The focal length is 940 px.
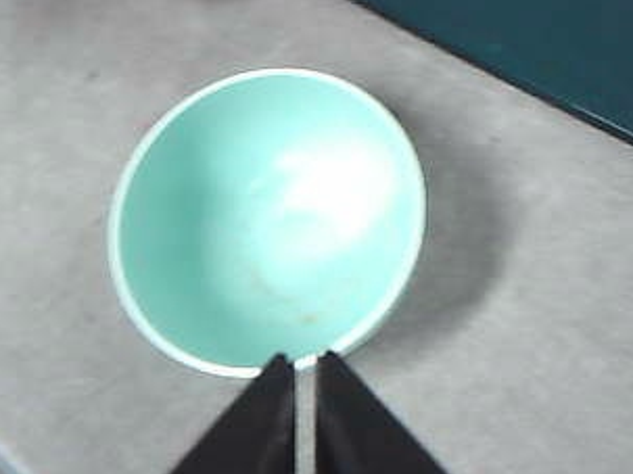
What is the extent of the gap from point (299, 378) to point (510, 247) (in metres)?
0.10

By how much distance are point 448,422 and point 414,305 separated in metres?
0.05

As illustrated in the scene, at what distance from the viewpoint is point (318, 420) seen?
0.361 feet

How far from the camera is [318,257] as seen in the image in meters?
0.40

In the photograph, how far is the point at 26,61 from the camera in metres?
0.47

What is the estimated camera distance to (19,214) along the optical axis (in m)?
0.44

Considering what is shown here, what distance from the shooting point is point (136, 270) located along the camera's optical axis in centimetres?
37.6

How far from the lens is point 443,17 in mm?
413

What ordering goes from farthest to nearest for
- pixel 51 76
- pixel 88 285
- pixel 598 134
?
pixel 51 76 → pixel 88 285 → pixel 598 134

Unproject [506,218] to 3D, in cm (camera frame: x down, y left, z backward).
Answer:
(-0.8, -7.7, -38.1)

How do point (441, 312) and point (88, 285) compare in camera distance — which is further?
point (88, 285)

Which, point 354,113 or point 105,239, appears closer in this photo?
point 354,113

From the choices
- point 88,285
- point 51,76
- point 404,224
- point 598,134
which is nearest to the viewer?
point 404,224

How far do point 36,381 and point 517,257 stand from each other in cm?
20.9

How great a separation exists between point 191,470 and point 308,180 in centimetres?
31.9

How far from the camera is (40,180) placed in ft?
1.45

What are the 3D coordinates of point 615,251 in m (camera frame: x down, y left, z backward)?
(0.005, -0.115, -0.366)

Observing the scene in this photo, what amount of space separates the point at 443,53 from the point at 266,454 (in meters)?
0.34

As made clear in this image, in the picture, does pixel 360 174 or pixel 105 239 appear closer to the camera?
pixel 360 174

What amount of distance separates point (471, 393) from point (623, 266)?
2.98 inches

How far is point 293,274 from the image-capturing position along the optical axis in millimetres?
395

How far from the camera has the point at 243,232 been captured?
40.4 centimetres

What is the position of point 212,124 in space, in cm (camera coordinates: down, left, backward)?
(-4.6, 4.3, -38.4)
